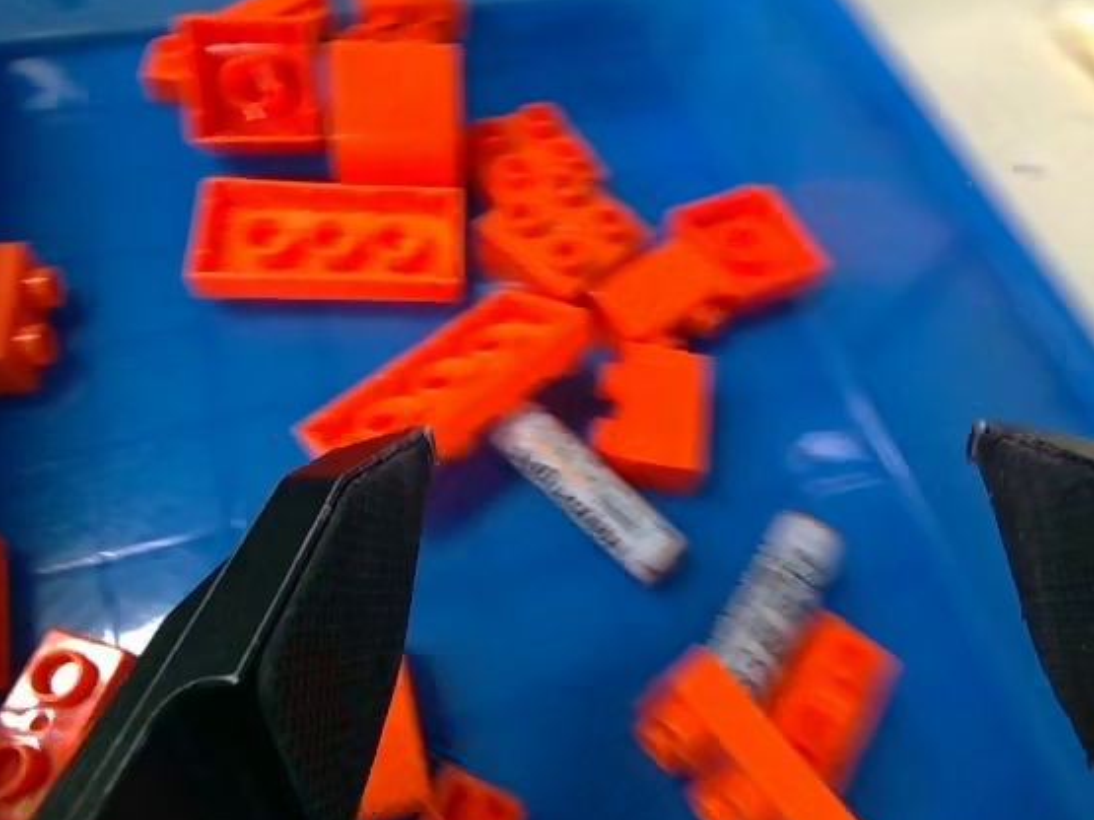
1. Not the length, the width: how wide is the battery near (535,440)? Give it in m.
Something like 0.013 meters.
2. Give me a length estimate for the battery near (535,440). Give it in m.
I'd say 0.048 meters.
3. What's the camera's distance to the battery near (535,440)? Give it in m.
It's 0.171 meters away.
